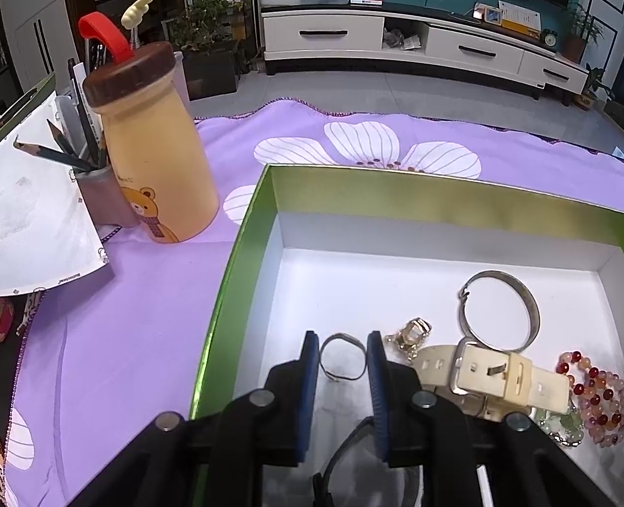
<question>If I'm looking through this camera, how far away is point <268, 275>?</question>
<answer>About 0.175 m</answer>
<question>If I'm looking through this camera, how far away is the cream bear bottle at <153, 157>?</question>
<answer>About 0.172 m</answer>
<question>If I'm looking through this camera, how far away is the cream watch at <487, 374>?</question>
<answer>About 0.101 m</answer>
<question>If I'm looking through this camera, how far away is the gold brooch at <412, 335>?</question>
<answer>About 0.159 m</answer>
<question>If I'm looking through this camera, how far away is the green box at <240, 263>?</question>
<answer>About 0.130 m</answer>
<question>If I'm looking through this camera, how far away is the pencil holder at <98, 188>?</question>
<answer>About 0.197 m</answer>
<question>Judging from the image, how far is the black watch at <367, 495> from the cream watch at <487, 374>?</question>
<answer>About 0.088 m</answer>
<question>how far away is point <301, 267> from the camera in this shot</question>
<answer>About 0.204 m</answer>
